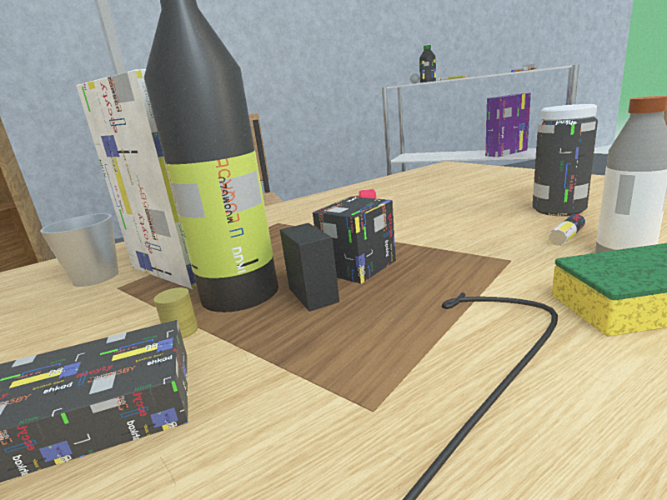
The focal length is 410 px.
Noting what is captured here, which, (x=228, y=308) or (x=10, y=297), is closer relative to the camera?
(x=228, y=308)

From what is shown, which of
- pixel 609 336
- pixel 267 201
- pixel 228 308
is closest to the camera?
pixel 609 336

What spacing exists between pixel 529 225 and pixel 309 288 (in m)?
0.352

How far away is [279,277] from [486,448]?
31.3 cm

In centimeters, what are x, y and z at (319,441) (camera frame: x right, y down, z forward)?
(-0.9, 12.0, 25.5)

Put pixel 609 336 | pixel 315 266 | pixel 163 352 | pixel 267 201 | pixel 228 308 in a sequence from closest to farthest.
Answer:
pixel 163 352
pixel 609 336
pixel 315 266
pixel 228 308
pixel 267 201

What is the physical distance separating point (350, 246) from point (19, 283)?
482 millimetres

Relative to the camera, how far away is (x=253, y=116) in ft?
6.443

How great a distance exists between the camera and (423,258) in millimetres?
500

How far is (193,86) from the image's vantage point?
1.140 feet

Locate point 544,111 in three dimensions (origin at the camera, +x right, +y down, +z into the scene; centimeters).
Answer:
(29.3, -19.3, 56.7)

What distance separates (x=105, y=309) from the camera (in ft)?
1.526

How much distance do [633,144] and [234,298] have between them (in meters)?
0.423

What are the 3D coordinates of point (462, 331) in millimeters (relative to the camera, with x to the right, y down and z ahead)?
(111, 70, 349)

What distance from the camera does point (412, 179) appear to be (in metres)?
0.930

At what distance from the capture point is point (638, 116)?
39.4cm

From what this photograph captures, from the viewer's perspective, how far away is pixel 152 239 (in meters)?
0.507

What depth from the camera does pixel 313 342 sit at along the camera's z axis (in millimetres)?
355

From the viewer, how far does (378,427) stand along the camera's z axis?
0.853ft

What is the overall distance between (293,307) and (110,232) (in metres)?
0.295

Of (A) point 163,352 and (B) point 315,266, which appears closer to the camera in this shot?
(A) point 163,352
